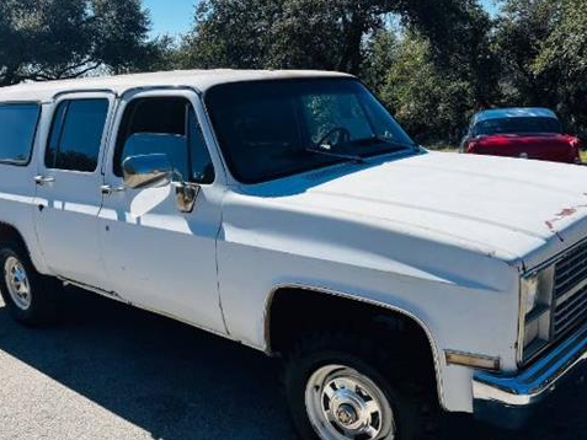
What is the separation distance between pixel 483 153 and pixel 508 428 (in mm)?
8475

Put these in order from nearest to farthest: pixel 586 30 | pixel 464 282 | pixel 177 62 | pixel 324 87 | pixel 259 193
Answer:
pixel 464 282 → pixel 259 193 → pixel 324 87 → pixel 586 30 → pixel 177 62

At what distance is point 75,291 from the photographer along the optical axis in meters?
6.43

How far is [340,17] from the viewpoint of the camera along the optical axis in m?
15.3

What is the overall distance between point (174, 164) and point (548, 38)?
21.1 metres

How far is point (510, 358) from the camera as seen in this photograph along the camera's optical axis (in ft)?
8.18

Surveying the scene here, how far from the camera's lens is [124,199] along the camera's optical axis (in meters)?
3.97

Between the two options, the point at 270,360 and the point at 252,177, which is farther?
the point at 270,360

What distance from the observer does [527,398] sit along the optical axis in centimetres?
246

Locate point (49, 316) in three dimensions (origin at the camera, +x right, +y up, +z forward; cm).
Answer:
(-216, -86, 547)

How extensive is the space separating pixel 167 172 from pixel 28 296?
264 cm

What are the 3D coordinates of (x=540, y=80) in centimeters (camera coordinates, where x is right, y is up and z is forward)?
(989, 558, 2473)

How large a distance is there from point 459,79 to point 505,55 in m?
1.95

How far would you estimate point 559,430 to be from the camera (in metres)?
3.52

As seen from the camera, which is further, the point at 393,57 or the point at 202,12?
the point at 393,57

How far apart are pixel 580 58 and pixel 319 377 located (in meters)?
18.4

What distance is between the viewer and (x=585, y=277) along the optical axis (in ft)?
9.69

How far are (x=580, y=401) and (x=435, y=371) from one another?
1560 mm

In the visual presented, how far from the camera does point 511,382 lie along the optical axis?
2.46 meters

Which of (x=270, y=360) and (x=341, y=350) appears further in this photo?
(x=270, y=360)

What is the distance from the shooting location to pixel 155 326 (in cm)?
546

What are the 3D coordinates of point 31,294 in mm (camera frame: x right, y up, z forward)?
(-2274, -645, 5347)

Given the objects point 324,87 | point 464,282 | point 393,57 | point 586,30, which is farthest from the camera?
point 393,57
